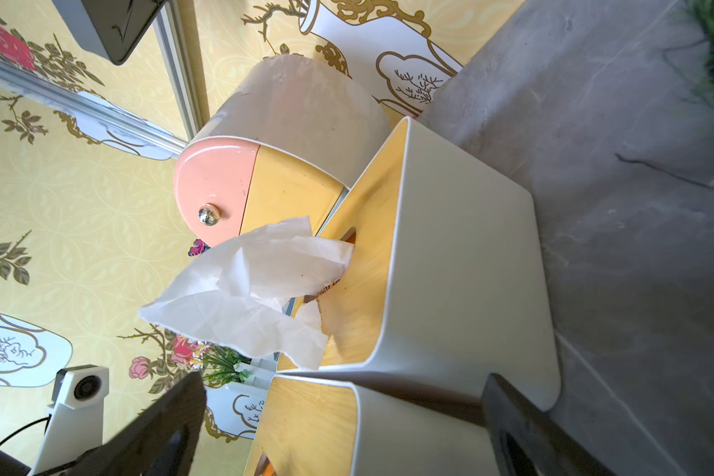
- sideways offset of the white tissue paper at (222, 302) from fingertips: left: 0.057 meters
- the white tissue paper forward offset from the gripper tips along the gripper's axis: 0.044 meters
